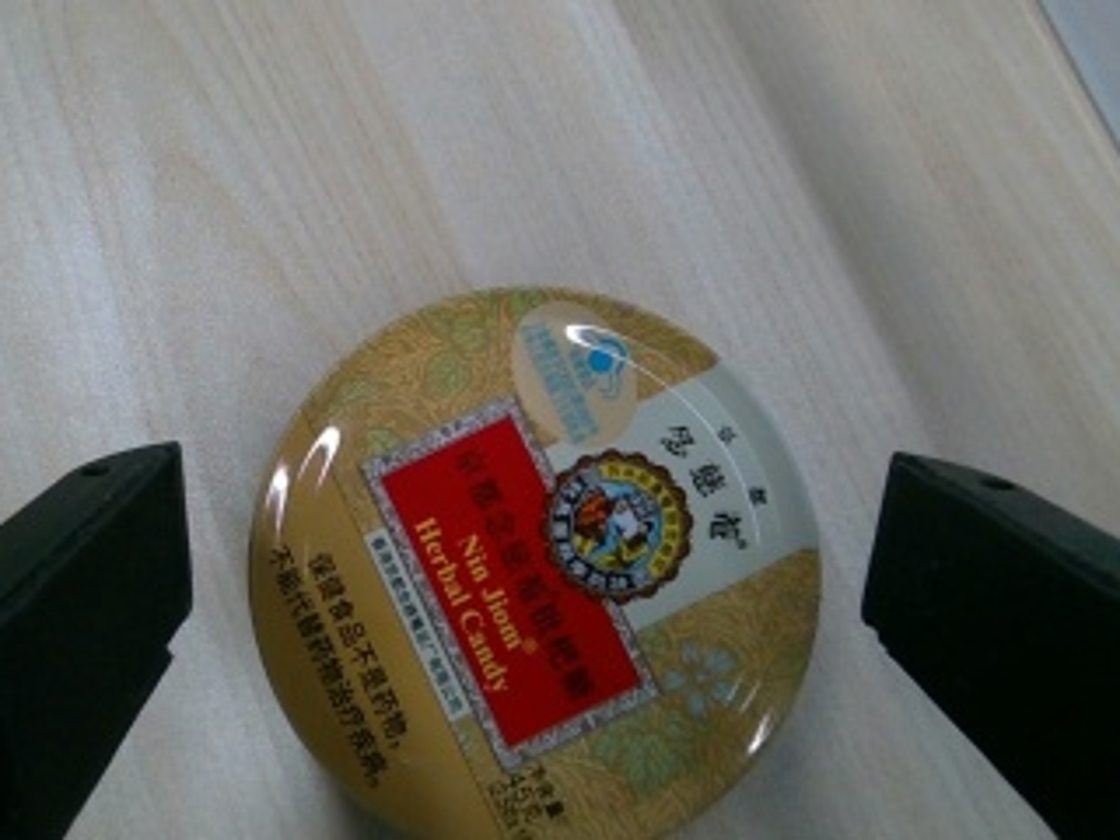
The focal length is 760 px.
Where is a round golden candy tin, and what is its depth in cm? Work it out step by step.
Location: (540, 558)
Opposite edges: (250, 561), (813, 561)
Size in pixels = 813 - 250 = 563 px
True size ~ 6.9 cm
Depth = focal length * true size / size in pixels = 760 * 6.9 / 563 = 9.3 cm
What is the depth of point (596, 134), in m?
0.12
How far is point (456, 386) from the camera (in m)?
0.10
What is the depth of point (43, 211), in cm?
12.2
